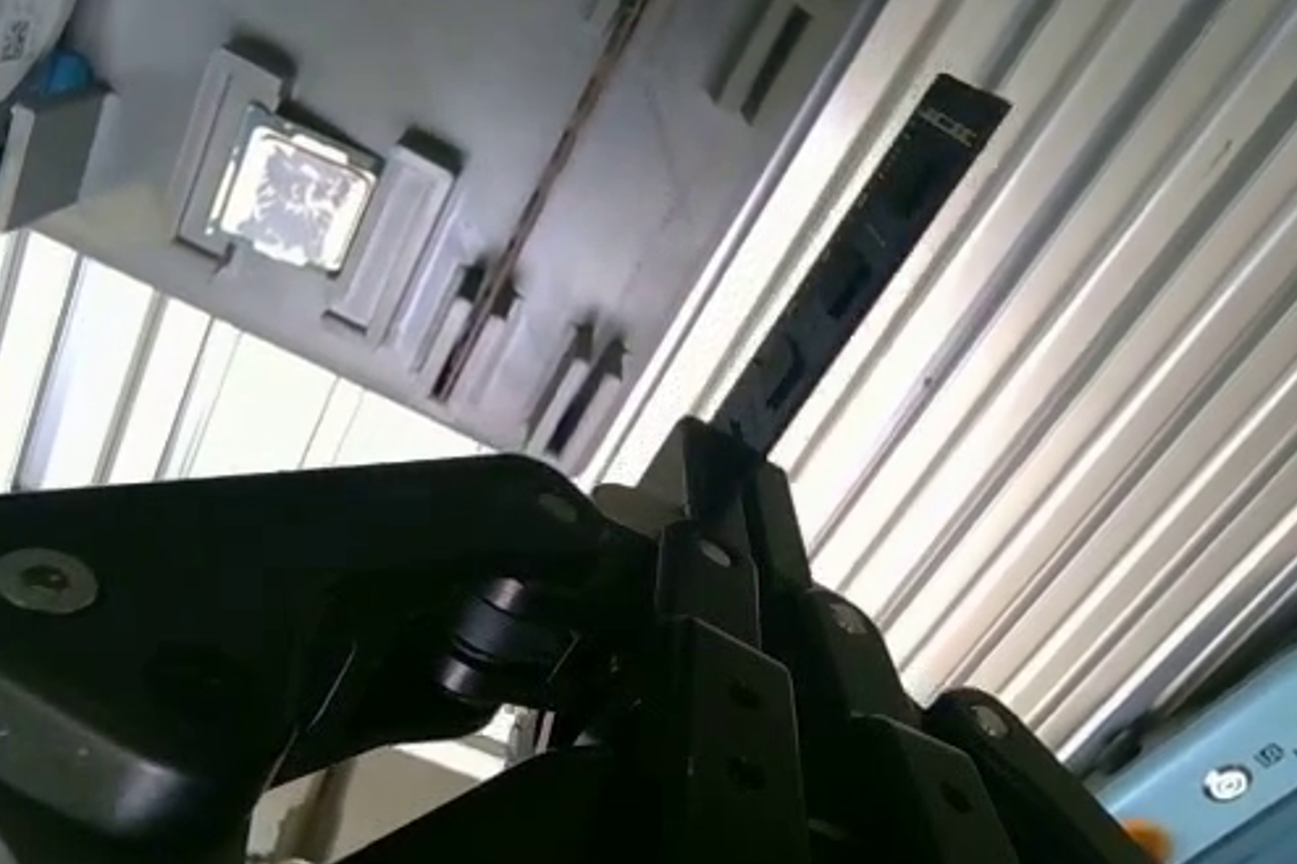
| the clamped ram at pixel <854, 250> z-depth | 13.8 centimeters |
| the slatted table at pixel <1211, 287> / the clamped ram at pixel <854, 250> distance | 22.5 centimeters |
| the clamped ram at pixel <854, 250> maximum length | 5.6 centimeters |
